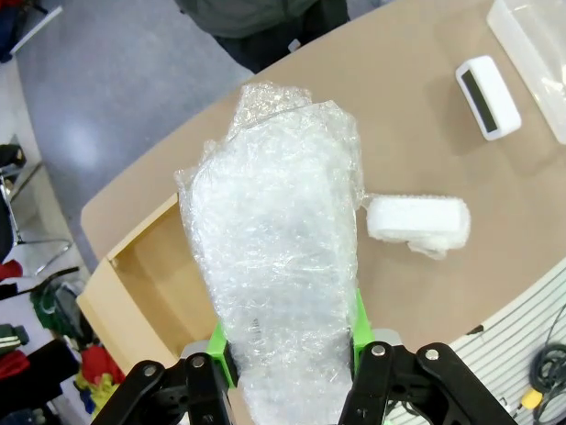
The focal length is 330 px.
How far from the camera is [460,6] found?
49.1 centimetres

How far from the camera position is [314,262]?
0.360 ft

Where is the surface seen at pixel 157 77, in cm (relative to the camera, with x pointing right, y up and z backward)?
(-65.4, 70.1, -155.7)

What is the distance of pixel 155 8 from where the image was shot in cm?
155.6

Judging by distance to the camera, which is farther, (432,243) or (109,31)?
(109,31)

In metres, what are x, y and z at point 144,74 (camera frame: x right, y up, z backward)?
(-0.736, 0.732, -1.568)

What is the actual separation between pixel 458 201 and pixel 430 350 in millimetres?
411

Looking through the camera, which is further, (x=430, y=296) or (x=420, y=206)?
(x=430, y=296)

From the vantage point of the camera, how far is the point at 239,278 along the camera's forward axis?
0.114m

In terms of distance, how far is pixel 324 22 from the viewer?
2.402 ft

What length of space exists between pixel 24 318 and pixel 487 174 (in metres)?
2.568

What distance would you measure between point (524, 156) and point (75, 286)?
1973mm

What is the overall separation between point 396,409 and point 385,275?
0.405m

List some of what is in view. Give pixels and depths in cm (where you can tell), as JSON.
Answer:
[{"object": "held wrapped clock", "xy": [279, 269], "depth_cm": 11.1}, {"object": "cardboard box", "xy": [159, 280], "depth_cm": 59.9}, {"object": "clear bin", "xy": [544, 49]}]

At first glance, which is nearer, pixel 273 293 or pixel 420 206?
pixel 273 293

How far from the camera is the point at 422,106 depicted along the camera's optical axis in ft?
1.698

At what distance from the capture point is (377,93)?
1.730 feet

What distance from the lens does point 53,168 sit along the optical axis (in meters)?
1.686
